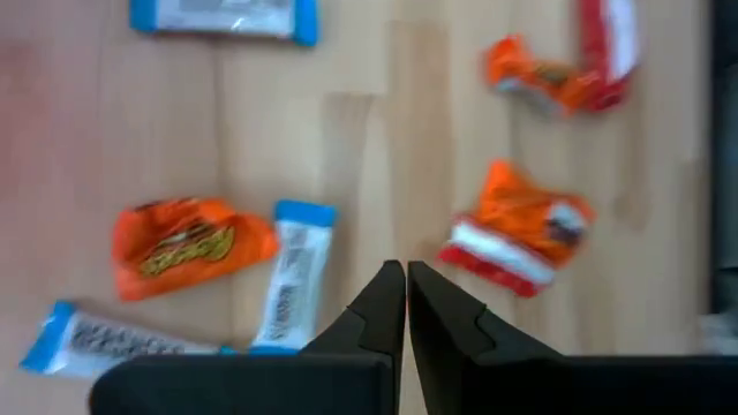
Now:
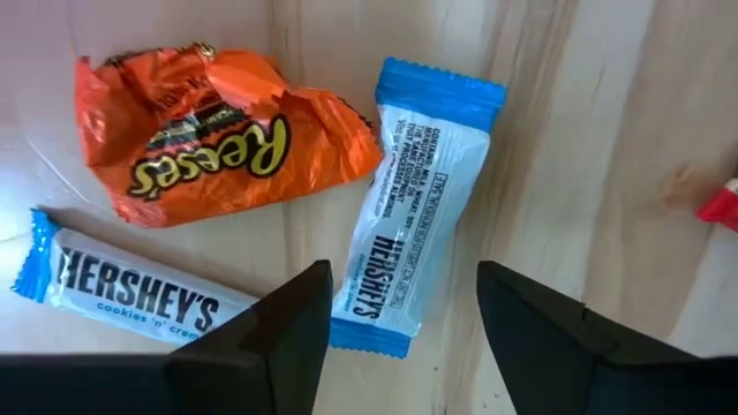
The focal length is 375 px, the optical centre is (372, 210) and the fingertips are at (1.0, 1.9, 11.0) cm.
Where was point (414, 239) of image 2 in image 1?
[302, 283]
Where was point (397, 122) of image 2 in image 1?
[286, 228]
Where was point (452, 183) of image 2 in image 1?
[315, 253]
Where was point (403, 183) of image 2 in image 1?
[291, 256]
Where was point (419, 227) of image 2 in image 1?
[303, 277]
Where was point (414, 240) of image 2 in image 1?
[302, 284]
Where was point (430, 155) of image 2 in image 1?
[303, 242]
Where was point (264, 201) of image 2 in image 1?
[218, 273]
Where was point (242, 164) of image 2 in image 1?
[208, 253]
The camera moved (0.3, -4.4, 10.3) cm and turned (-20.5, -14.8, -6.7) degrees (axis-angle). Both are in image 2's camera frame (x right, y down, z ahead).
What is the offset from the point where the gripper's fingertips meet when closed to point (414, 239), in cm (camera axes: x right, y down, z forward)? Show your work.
In image 1: (302, 283)
Lens distortion: small
Corrected for the turn = (302, 283) rotated by (20.5, 14.8, 6.7) degrees = (401, 144)
Disparity in y = 144 − 239 = -95 px
Pixels from centre = 144 − 210 = -66 px
Depth = (focal length × move down − pixels from centre × move ahead) ÷ disparity = (375 × (-4.4) − (-66) × 10.3) ÷ (-95) = (-1650 − (-679.8)) ÷ (-95) = -970.2 ÷ (-95) = 10.2 cm
Right of the camera = (x − centre x) × depth ÷ focal length = (414 − 372) × 10.2 ÷ 375 = 1.1 cm
Down from the camera = (y − centre y) × depth ÷ focal length = (239 − 210) × 10.2 ÷ 375 = 0.8 cm
Offset = (right, down, depth) − fingertips = (1.1, 0.8, 10.2) − (1.0, 1.9, 11.0) = (0.1, -1.1, -0.8) cm
Would closing now pinch that exact spot? maybe
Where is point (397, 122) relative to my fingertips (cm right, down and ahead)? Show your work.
In image 1: (286, 228)
Lens distortion: small
Corrected for the turn = (286, 228) rotated by (20.5, 14.8, 6.7) degrees = (390, 86)
Disparity in y = 86 − 122 = -36 px
Pixels from centre = 86 − 210 = -124 px
Depth = (focal length × move down − pixels from centre × move ahead) ÷ disparity = (375 × (-4.4) − (-124) × 10.3) ÷ (-36) = (-1650 − (-1277.2)) ÷ (-36) = -372.8 ÷ (-36) = 10.4 cm
Right of the camera = (x − centre x) × depth ÷ focal length = (397 − 372) × 10.4 ÷ 375 = 0.7 cm
Down from the camera = (y − centre y) × depth ÷ focal length = (122 − 210) × 10.4 ÷ 375 = -2.4 cm
Offset = (right, down, depth) − fingertips = (0.7, -2.4, 10.4) − (1.0, 1.9, 11.0) = (-0.3, -4.3, -0.6) cm
Would closing now pinch that exact spot? no
